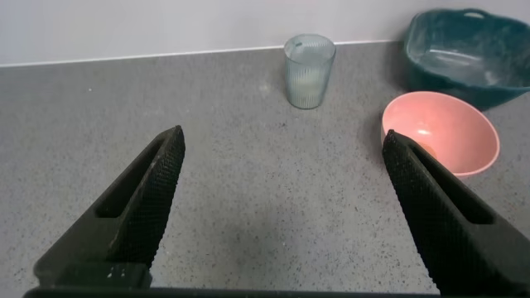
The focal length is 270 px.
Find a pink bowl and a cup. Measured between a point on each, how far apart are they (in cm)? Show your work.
Pink bowl: at (440, 142), depth: about 41.6 cm
Cup: at (309, 70), depth: about 41.8 cm
Difference in the image plane: about 23.4 cm
Depth difference = 41.8 - 41.6 = 0.2 cm
Total distance = sqrt(difference in the image plane^2 + depth difference^2) = sqrt(23.4^2 + 0.2^2) = 23.4 cm
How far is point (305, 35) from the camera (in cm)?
46.8
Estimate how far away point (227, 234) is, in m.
0.372
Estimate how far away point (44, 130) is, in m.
0.518
